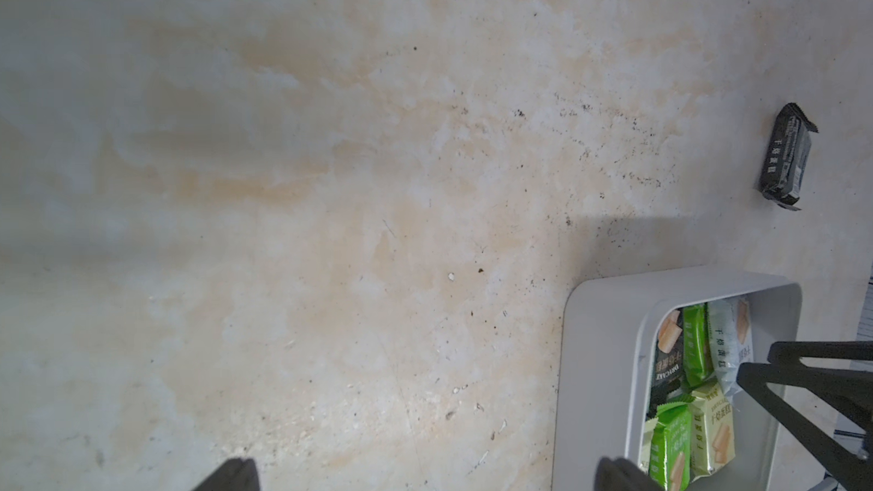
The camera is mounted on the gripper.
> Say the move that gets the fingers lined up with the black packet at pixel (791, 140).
You'd go 33.4 cm right and 2.4 cm up.
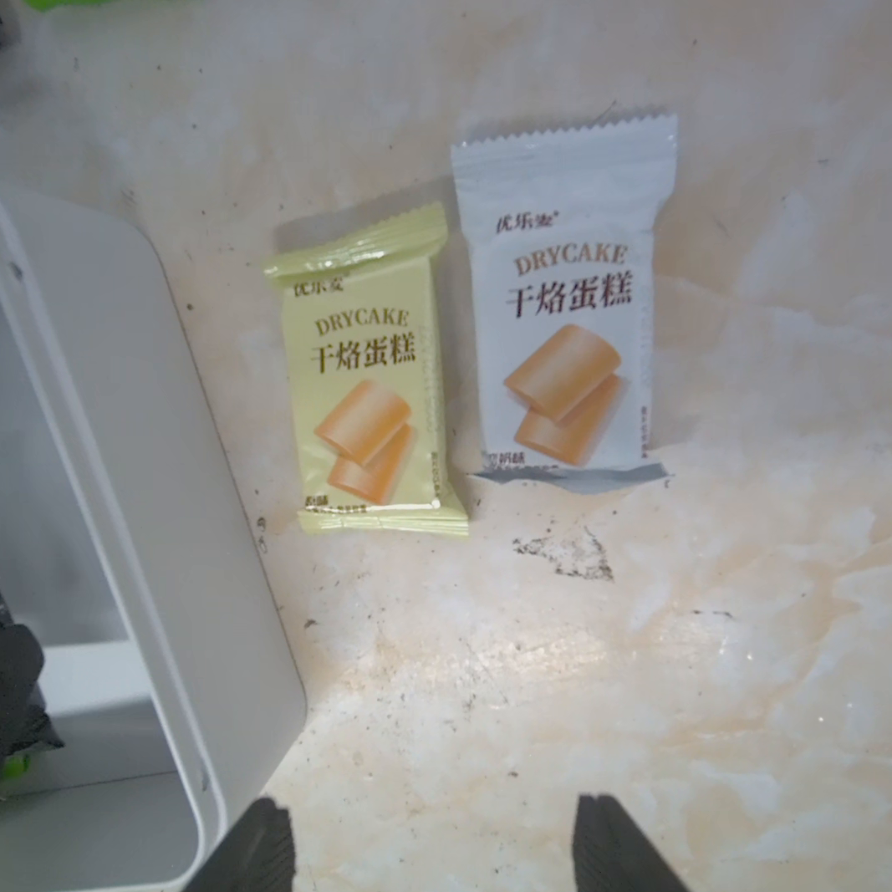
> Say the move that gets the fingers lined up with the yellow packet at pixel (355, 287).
You'd go 2.4 cm left and 6.3 cm up.
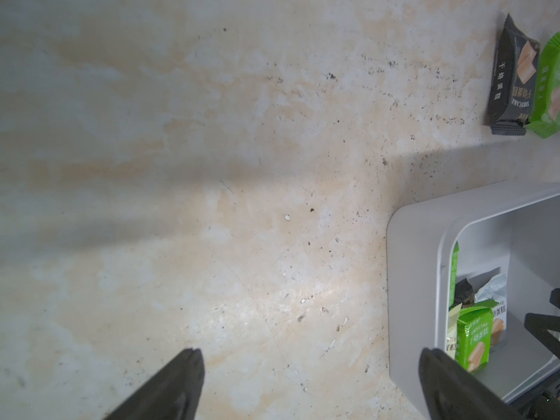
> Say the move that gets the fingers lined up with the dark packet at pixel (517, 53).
You'd go 19.0 cm right and 11.4 cm up.
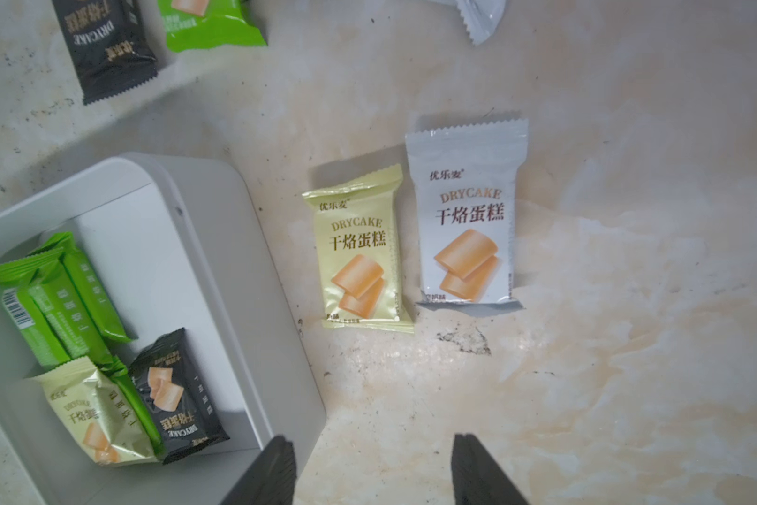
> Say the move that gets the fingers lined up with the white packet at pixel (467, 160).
You'd go 4.2 cm right and 5.9 cm up.
